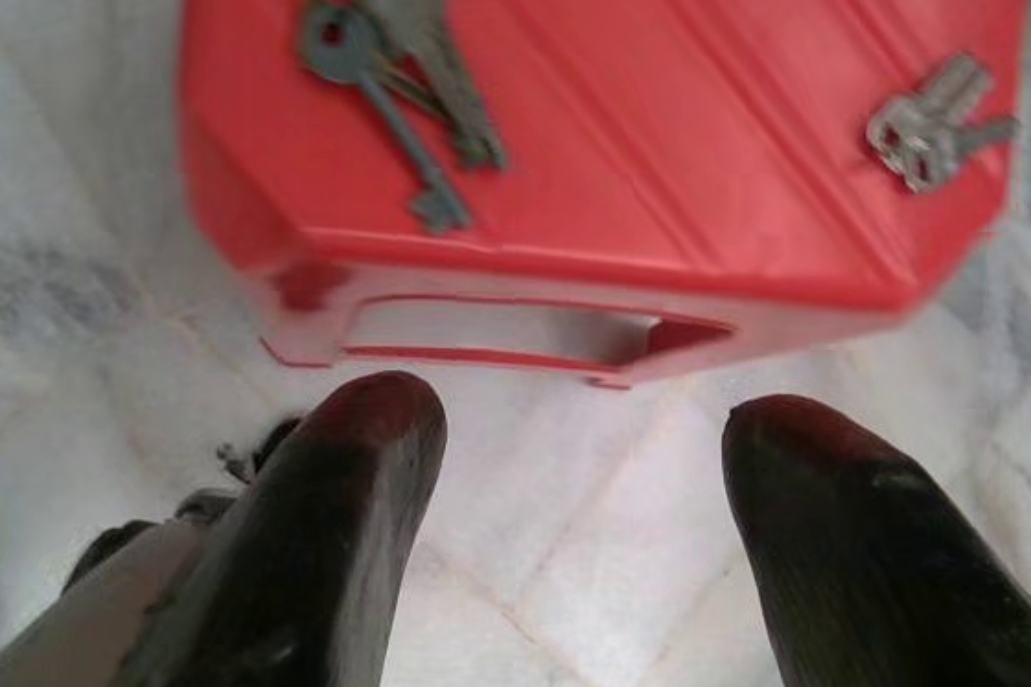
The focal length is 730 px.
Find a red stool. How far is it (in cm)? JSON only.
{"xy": [661, 105], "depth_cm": 21.6}
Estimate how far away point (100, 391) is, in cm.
57.4
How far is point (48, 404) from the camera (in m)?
0.57
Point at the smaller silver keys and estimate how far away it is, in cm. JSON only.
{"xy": [928, 116], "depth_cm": 23.4}
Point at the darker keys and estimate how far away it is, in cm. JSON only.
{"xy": [394, 52], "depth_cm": 19.1}
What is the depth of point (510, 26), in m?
0.20
